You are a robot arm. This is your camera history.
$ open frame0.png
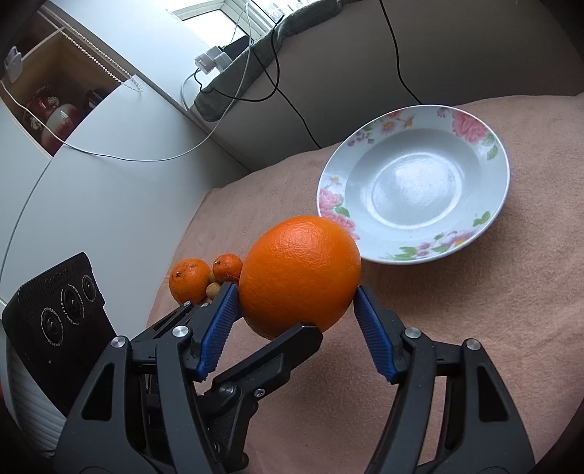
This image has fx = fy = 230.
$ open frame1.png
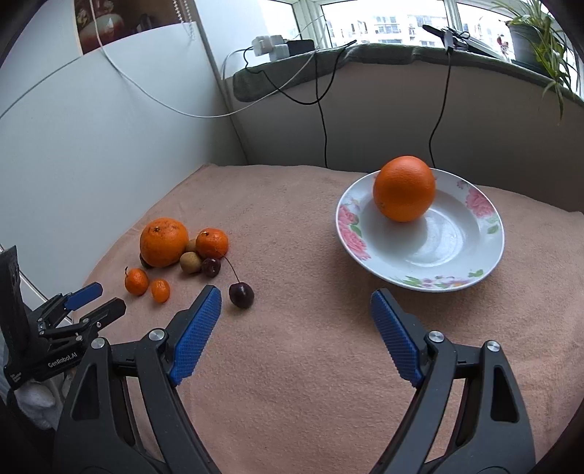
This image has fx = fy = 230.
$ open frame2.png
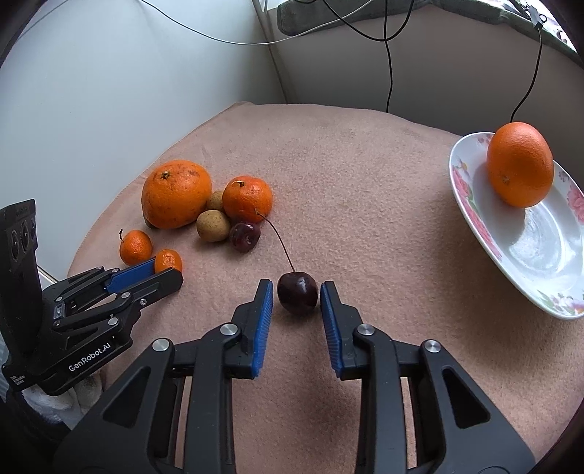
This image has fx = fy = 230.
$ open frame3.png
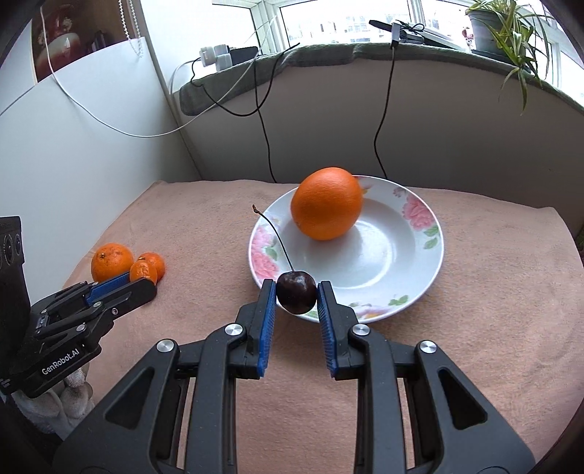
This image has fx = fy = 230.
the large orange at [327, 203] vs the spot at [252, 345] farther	large orange at [327, 203]
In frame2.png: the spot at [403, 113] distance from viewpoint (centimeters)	33.2
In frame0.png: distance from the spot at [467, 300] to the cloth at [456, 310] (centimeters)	1.0
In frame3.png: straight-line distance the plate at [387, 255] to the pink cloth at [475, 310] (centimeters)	10.2
